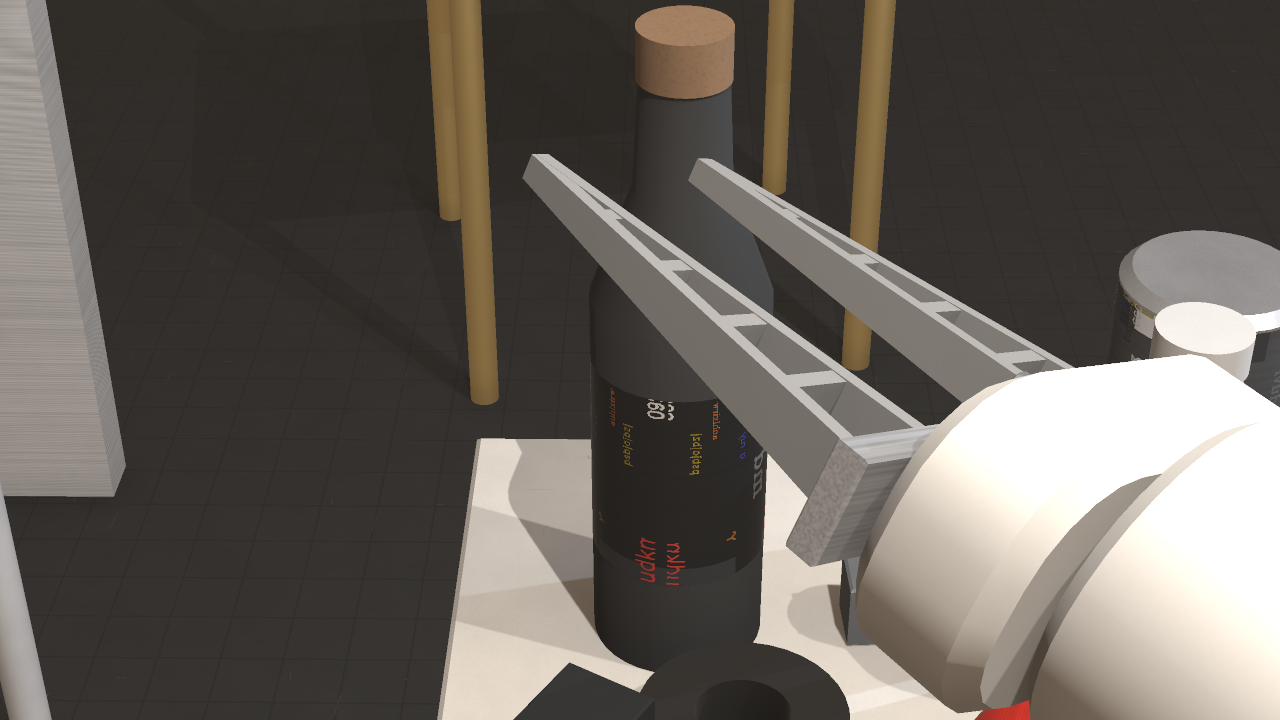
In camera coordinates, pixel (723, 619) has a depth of 0.7 meters.
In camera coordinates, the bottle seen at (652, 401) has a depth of 0.6 meters.
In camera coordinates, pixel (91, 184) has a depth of 2.4 meters.
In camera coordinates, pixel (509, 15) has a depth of 2.8 meters.
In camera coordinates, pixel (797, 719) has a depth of 0.7 meters.
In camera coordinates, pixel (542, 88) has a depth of 2.6 meters.
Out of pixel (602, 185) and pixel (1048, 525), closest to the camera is pixel (1048, 525).
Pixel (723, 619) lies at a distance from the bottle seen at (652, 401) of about 0.1 meters.
